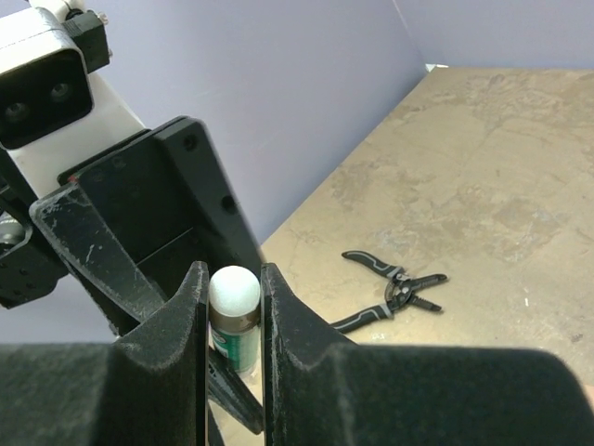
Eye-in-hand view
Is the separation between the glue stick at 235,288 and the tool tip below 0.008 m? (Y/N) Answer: N
